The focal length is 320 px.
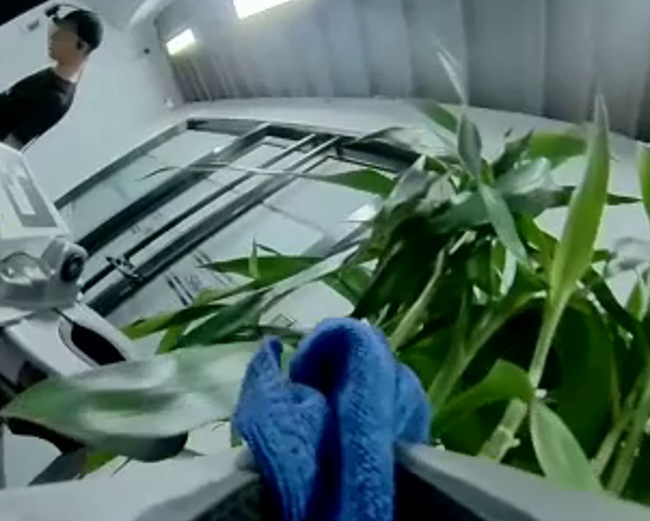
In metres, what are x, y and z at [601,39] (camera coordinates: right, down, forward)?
(1.388, -1.170, 1.170)

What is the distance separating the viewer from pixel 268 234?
59.95 inches

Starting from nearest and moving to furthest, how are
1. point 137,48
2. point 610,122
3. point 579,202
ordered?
point 579,202 < point 610,122 < point 137,48

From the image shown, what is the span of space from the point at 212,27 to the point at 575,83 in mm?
4141

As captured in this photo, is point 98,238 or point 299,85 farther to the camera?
point 299,85

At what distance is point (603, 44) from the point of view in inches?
46.24

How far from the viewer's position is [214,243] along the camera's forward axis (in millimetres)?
1628

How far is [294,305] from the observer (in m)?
1.030

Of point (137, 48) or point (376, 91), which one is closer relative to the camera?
point (376, 91)

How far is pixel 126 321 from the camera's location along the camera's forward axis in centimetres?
137.4

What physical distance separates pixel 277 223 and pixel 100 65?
4.784 m

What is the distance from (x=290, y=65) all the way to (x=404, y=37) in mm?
1497

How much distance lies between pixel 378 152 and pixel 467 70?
901 mm

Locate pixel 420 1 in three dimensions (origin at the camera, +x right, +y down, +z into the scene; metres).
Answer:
(0.598, -1.741, 1.813)

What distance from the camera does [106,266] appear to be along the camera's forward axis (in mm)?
1588

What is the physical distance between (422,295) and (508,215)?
9.3 centimetres

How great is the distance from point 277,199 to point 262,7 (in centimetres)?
207.5

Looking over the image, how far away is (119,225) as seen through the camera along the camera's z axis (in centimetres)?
218.1

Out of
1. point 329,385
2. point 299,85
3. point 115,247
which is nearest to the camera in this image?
point 329,385

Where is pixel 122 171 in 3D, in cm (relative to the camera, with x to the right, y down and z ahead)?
(-245.4, -108.2, 359.7)

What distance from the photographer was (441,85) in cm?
210.9

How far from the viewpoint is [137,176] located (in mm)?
3126
